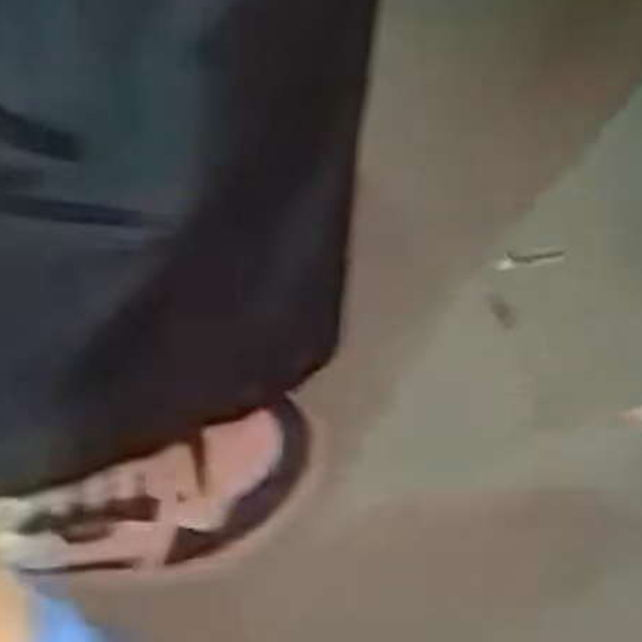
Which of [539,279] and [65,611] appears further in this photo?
[539,279]

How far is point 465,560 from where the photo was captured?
25.37 inches

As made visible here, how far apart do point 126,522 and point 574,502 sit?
25.1 cm

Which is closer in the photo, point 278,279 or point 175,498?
point 278,279

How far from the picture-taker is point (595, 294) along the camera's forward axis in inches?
26.02

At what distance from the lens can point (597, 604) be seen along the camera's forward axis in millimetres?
613

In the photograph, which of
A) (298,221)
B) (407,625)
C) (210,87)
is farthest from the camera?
(407,625)

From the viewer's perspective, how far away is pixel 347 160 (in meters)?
0.47

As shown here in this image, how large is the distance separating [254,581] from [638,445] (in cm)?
23.1

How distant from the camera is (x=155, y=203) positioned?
0.38 meters

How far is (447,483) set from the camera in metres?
0.66

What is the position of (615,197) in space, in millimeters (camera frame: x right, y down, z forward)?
(180, -75, 683)

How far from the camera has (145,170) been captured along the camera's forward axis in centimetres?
36.6

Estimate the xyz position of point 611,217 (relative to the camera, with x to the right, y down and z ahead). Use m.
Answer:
(0.176, -0.063, 0.678)

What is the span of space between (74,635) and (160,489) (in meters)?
0.10

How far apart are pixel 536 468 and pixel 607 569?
70 mm

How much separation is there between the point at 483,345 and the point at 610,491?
0.378ft

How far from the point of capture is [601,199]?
2.251 ft

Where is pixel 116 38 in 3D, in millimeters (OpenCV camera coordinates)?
(-58, -81, 339)

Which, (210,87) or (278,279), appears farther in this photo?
(278,279)

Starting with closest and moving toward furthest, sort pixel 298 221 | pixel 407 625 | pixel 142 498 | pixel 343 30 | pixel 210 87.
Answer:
pixel 210 87 → pixel 343 30 → pixel 298 221 → pixel 142 498 → pixel 407 625

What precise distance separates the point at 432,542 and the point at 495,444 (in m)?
0.07

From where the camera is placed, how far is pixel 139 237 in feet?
1.28
